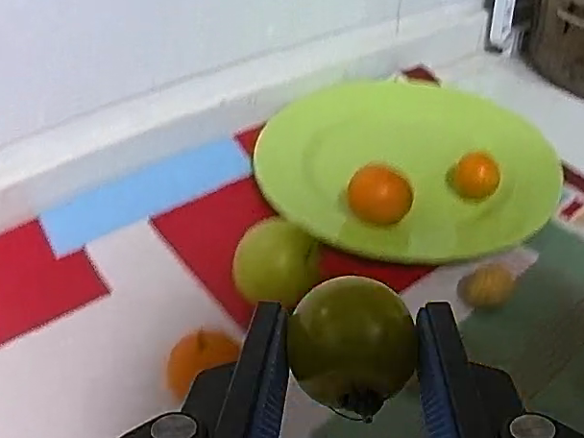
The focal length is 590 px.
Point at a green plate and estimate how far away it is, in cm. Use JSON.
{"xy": [419, 129], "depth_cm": 47.3}
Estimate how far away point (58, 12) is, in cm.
32.7
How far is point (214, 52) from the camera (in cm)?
42.5
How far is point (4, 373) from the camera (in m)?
0.265
